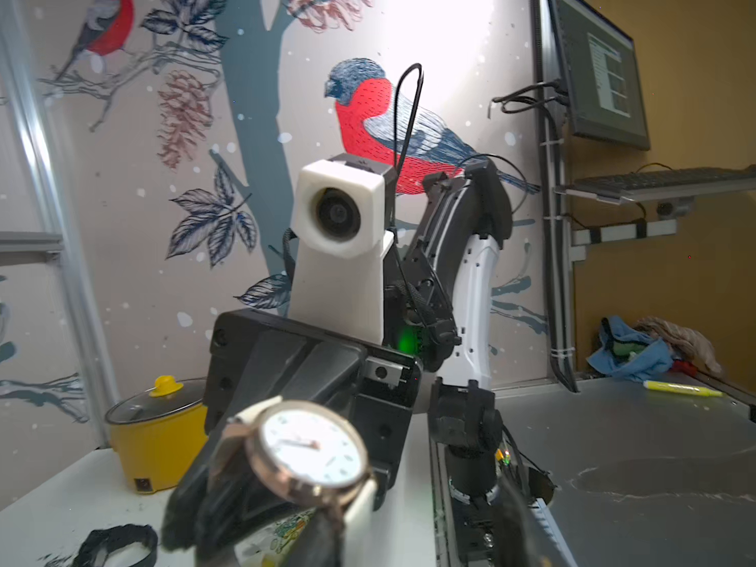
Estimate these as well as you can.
What's the camera's distance to the dial?
Answer: About 85 mm
Give the true size of the dial along its longest axis.
Answer: About 26 mm
